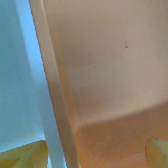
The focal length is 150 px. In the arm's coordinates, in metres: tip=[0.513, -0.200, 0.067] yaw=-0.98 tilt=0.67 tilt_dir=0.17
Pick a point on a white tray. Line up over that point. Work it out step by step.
White tray: at (1, 76)
Going straight down, the gripper lands at: (84, 139)
Gap right in the picture ≈ -0.065 m
Gap up in the picture ≈ 0.050 m
Picture right, in the arm's axes = (cos(yaw), sin(yaw)) = (cos(-0.98), sin(-0.98)) = (0.557, -0.830)
Picture up, in the arm's axes = (-sin(yaw), cos(yaw)) = (0.830, 0.557)
Move = gap right × picture right + gap up × picture up = -0.065 × (0.557, -0.830) + 0.050 × (0.830, 0.557) = (0.005, 0.082) m
Target = tip + move = (0.513, -0.200) + (0.005, 0.082) = (0.518, -0.118) m
Distance to move = √(0.005² + 0.082²) = 0.082 m
Lined up to begin with (within 0.02 m)? 0.082 ≥ 0.02, so no
